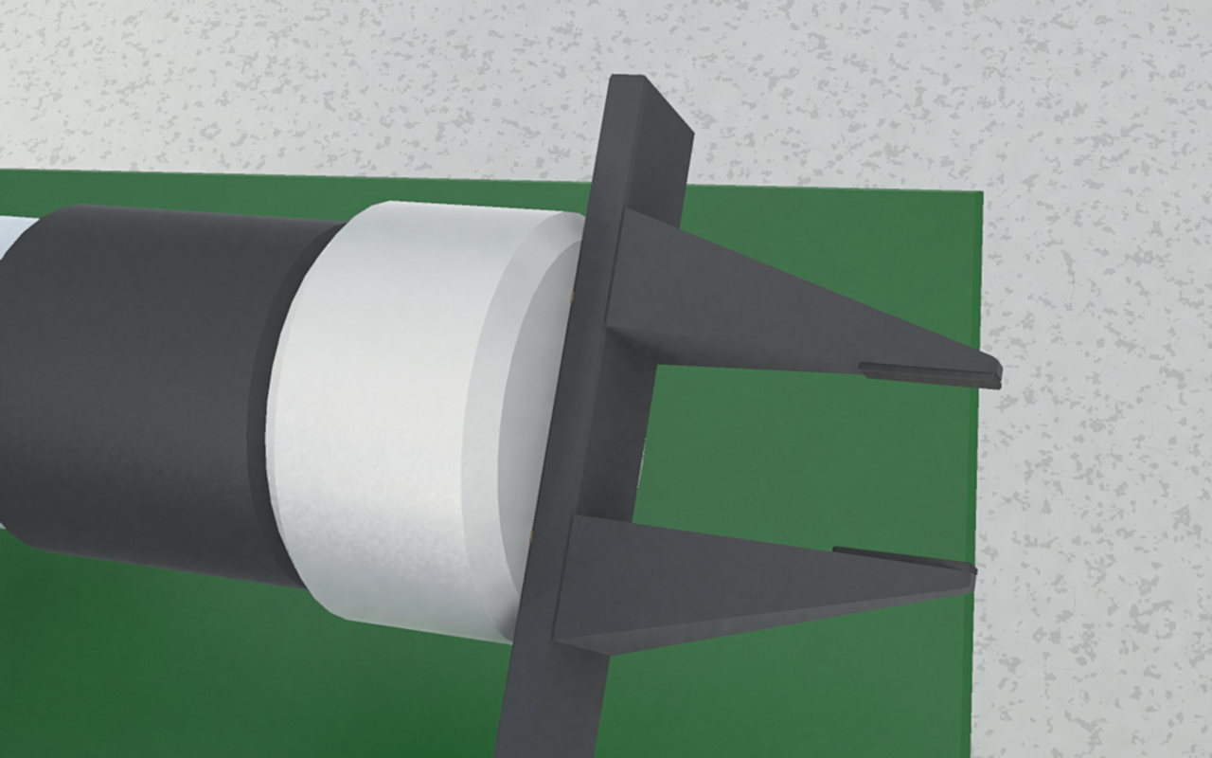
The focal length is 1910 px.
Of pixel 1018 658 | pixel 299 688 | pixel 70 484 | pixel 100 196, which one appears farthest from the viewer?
pixel 1018 658

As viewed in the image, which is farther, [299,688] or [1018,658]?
[1018,658]

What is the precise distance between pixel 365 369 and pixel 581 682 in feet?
0.18

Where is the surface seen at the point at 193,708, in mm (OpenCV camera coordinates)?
(-82, 65, 381)

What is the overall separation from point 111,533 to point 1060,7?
133.2 cm

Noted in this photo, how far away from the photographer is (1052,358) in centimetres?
135.3

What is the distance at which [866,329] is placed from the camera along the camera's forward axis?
258 millimetres

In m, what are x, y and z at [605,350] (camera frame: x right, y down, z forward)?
(0.000, -0.004, 0.265)

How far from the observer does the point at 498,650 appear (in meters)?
0.38

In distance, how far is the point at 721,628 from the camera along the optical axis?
262mm

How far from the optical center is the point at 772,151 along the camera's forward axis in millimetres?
1470

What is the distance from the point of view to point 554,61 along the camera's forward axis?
1540mm

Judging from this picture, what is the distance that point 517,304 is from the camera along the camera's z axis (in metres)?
0.25

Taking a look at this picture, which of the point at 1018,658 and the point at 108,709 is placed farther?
the point at 1018,658

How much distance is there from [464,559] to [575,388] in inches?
1.15

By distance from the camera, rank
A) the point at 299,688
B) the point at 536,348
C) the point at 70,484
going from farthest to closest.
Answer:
the point at 299,688 → the point at 70,484 → the point at 536,348

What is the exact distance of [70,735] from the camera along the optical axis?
0.38 m

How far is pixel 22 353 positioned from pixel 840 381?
18.1 centimetres

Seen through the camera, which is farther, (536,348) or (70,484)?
(70,484)

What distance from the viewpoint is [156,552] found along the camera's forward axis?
0.28 meters

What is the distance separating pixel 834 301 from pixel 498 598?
6.1 centimetres

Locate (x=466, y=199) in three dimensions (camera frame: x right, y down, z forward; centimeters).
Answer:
(-3.2, -4.1, 43.3)

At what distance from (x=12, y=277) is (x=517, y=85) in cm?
126.8
